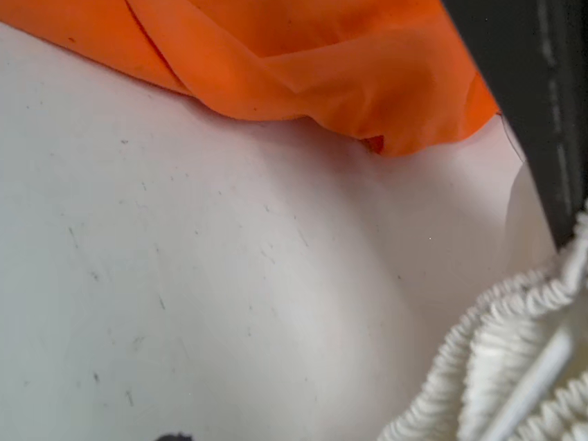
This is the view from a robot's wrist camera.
How much distance separates the camera from the surface at column 530, row 345? Tell me briefly.
9.5 cm or so.
Which of the surface at column 69, row 352 or the surface at column 50, row 14 is the shorter distance from the camera? Answer in a sentence.
The surface at column 69, row 352 is in front.
From where this photo was taken, how far away is the surface at column 574, row 422? Tell me briefly.
Somewhere near 8.1 cm.
Can you estimate how far the surface at column 50, row 14 is from the surface at column 12, row 275? Tell me briefly.
Roughly 9.0 cm.
The surface at column 12, row 275 is how far from the camera? Tell me briefly.
15.3 cm.
the surface at column 482, row 55 vs the surface at column 264, row 415, which is further away
Tell me briefly.
Probably the surface at column 264, row 415.
